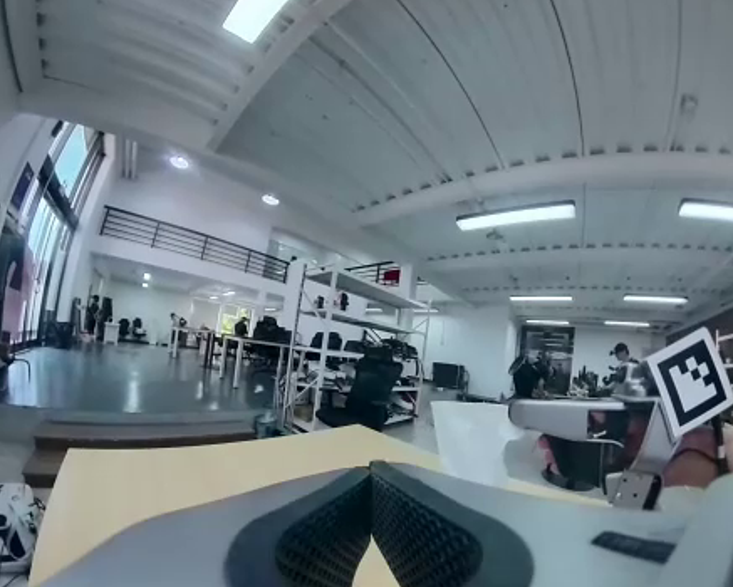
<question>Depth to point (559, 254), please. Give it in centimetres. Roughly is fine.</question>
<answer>317 cm, roughly.</answer>
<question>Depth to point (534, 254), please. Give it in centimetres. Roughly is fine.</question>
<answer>339 cm, roughly.</answer>
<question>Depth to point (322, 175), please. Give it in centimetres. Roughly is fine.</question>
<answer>260 cm, roughly.</answer>
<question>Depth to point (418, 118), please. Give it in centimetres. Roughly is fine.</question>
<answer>176 cm, roughly.</answer>
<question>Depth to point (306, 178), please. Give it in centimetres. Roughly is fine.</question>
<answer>266 cm, roughly.</answer>
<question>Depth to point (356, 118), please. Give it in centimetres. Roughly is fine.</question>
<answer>184 cm, roughly.</answer>
